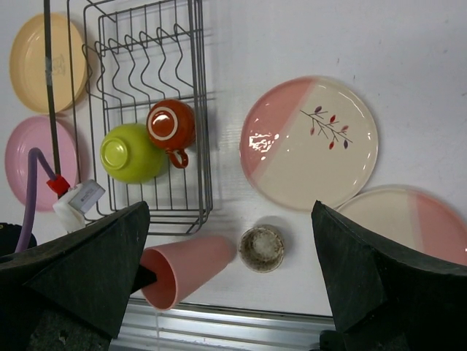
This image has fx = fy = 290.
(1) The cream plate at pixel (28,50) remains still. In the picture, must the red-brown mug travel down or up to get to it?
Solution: up
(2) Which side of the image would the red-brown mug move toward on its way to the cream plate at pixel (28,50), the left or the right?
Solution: left
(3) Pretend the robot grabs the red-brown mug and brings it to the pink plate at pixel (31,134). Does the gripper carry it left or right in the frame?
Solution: left
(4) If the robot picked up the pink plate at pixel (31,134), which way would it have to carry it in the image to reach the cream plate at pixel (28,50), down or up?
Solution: up
